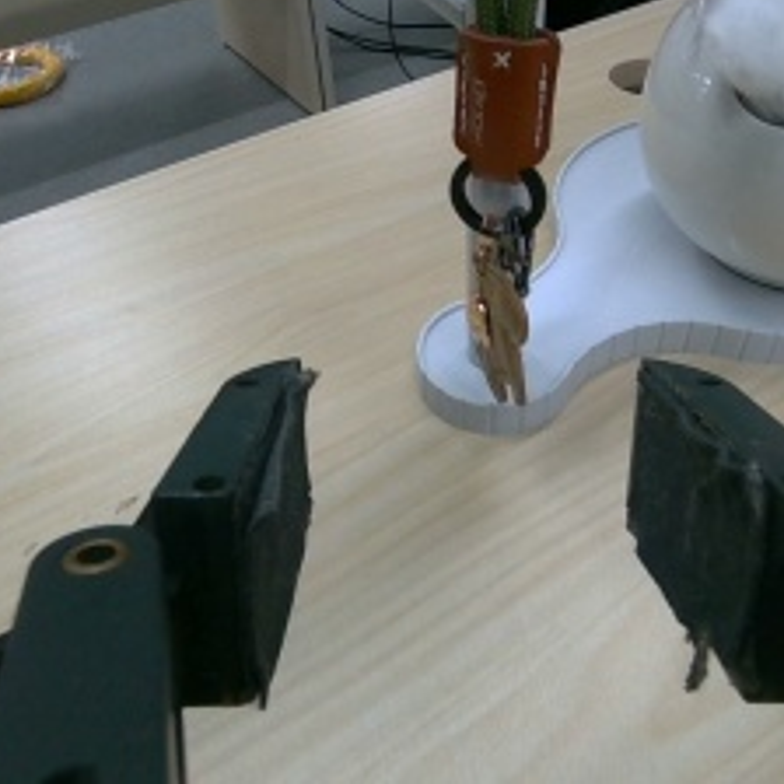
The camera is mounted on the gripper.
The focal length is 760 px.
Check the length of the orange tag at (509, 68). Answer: 3.7 cm
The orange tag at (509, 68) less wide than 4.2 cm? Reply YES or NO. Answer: YES
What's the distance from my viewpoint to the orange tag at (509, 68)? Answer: 18.6 cm
